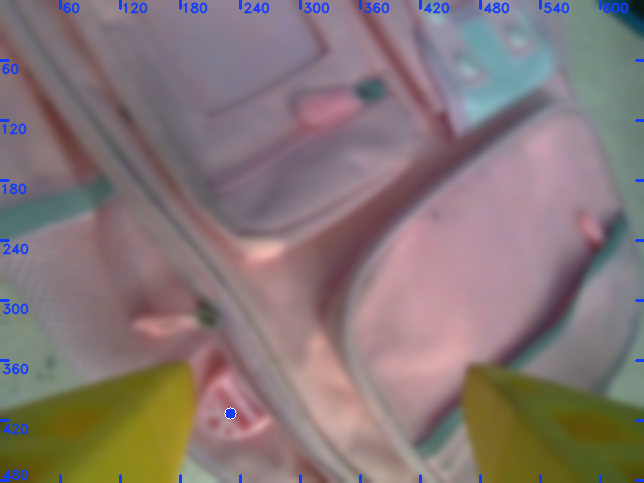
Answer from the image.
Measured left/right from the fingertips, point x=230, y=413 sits 45 mm to the left.
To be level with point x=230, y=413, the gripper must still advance 55 mm.
